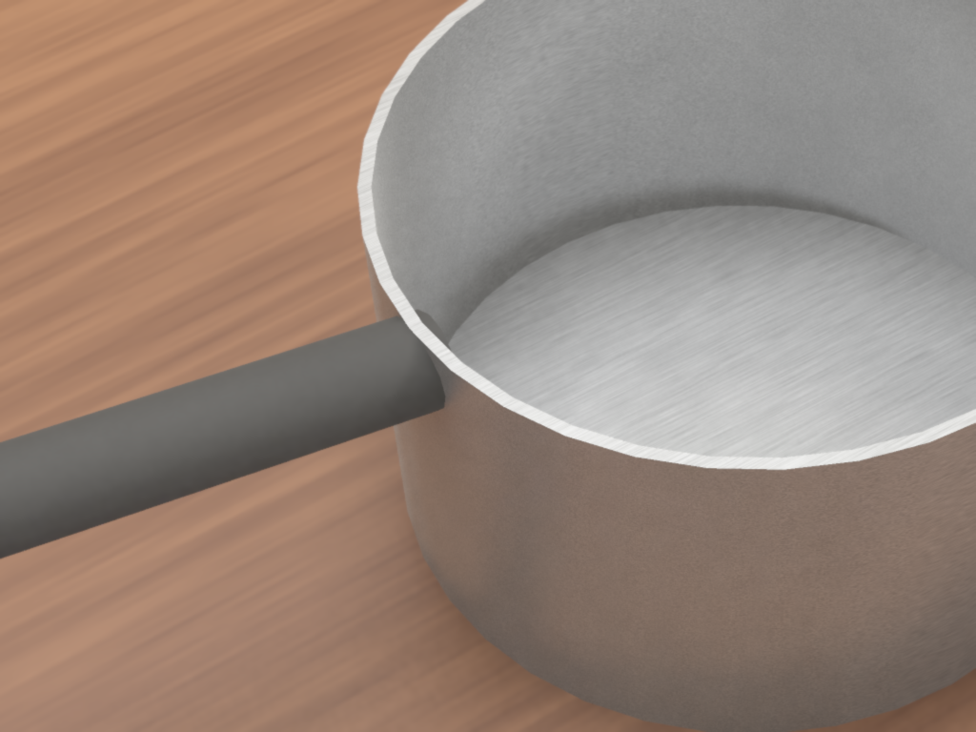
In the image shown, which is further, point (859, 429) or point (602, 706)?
point (859, 429)

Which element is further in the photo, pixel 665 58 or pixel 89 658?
pixel 665 58

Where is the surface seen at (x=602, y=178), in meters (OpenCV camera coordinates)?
(0.029, -0.048, 0.711)

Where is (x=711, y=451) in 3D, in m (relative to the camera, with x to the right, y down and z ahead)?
(0.054, 0.020, 0.671)

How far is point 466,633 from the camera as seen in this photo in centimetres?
64.4

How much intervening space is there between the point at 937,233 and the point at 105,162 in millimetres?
223

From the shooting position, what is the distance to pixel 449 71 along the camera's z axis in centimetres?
64.8

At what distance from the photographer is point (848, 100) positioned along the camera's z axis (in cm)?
69.2

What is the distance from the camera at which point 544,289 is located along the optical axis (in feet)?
2.329

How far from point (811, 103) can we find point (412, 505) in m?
0.146

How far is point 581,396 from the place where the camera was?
685 mm

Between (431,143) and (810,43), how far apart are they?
0.100 meters

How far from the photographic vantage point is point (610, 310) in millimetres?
704

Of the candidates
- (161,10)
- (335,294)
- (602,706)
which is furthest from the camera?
(161,10)

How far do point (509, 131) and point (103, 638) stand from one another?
156mm

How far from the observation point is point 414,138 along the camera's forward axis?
643 millimetres

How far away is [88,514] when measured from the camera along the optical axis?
546 millimetres

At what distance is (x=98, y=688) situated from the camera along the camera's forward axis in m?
0.639

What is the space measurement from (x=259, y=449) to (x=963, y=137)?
211 millimetres

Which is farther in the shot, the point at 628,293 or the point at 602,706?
the point at 628,293

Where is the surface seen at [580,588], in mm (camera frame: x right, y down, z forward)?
(20, 47, 596)

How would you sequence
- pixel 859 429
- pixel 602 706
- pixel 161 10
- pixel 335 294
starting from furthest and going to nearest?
pixel 161 10 > pixel 335 294 > pixel 859 429 > pixel 602 706

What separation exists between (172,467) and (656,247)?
0.666ft
